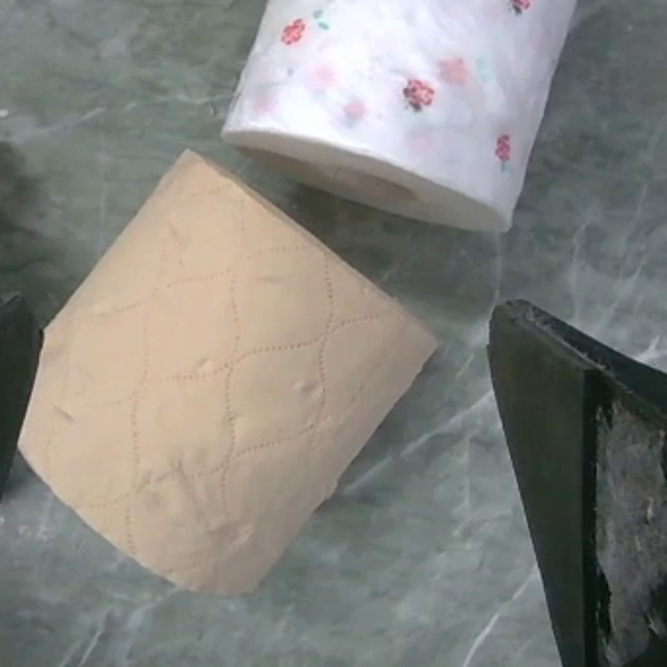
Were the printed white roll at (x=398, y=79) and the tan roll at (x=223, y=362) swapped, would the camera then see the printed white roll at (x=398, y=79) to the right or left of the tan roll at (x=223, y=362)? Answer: Left.
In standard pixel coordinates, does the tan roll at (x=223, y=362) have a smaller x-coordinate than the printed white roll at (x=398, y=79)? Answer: Yes.
